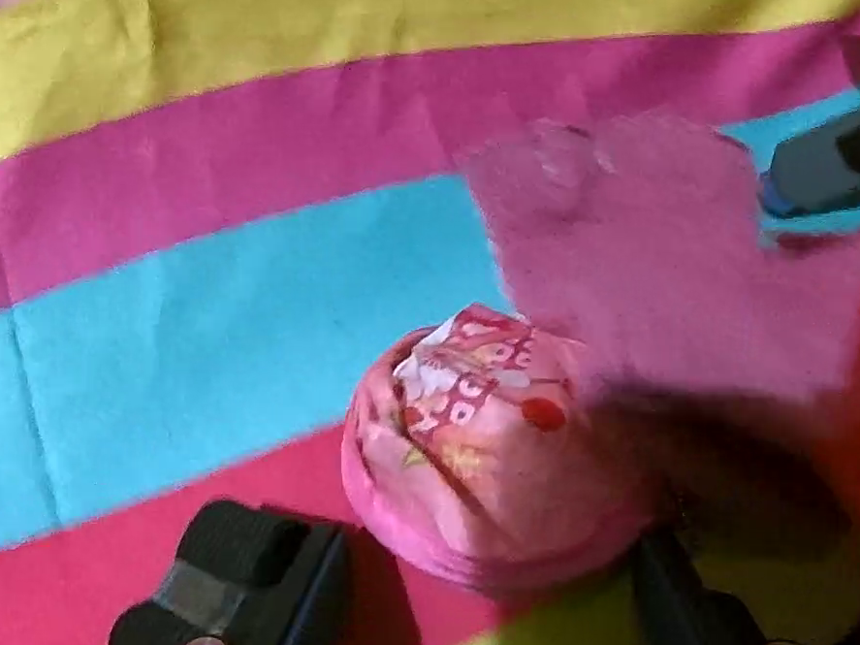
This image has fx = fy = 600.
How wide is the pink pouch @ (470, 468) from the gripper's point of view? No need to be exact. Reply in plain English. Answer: The span of the pink pouch @ (470, 468) from edge to edge is 5 centimetres.
